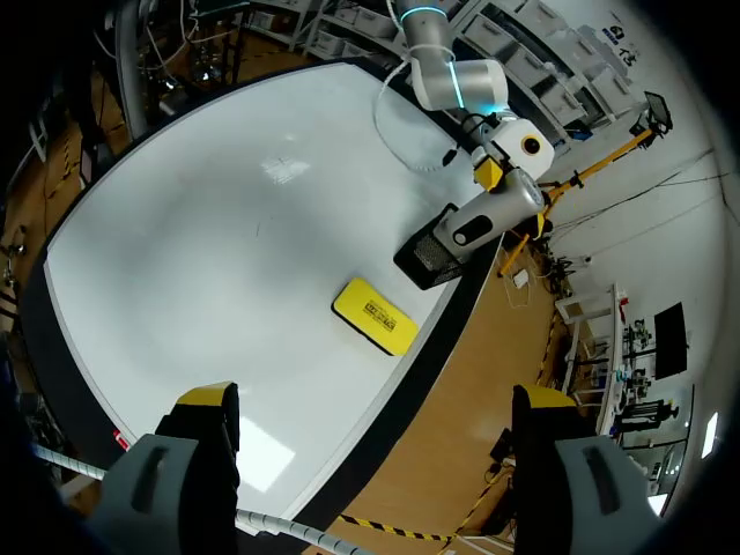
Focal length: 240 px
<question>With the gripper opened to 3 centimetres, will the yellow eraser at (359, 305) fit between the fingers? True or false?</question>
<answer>False.</answer>
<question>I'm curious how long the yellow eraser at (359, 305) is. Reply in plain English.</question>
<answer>around 11.0 centimetres</answer>
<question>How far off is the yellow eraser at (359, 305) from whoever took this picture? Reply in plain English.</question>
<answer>It's 29.5 centimetres away.</answer>
